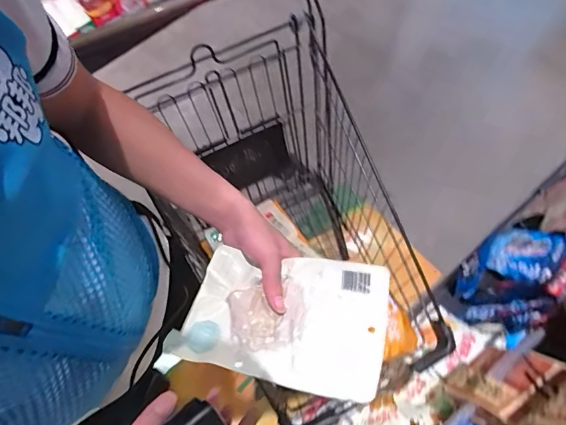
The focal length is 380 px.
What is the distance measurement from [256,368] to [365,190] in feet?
1.473

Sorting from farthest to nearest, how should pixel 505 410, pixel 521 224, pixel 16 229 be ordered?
pixel 521 224
pixel 505 410
pixel 16 229

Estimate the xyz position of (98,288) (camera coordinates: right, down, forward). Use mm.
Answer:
(-155, 64, 317)

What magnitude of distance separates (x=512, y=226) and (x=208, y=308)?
1115mm

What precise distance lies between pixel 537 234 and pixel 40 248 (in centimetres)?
126.0

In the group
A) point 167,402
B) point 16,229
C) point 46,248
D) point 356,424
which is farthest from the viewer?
point 356,424

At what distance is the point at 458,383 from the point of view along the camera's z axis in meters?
0.726

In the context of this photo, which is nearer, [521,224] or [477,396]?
[477,396]

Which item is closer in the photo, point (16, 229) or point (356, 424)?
point (16, 229)

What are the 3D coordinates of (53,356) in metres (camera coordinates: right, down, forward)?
(-0.176, 0.110, 0.290)

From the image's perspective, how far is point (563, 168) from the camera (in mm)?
1290

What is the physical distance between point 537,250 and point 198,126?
1010 millimetres

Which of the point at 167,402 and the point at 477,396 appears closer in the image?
the point at 167,402

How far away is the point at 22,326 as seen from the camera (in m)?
0.256

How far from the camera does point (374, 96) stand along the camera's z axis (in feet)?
5.870

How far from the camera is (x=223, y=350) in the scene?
1.261 feet

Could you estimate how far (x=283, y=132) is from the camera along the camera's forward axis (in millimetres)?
847

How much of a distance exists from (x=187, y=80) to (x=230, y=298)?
0.423 m

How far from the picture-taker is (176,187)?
44.4 centimetres

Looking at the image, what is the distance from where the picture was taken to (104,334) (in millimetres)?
333

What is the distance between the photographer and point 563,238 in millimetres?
1063

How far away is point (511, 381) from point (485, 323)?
431 millimetres

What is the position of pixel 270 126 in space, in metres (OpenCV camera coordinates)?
(-0.027, -0.187, 0.820)
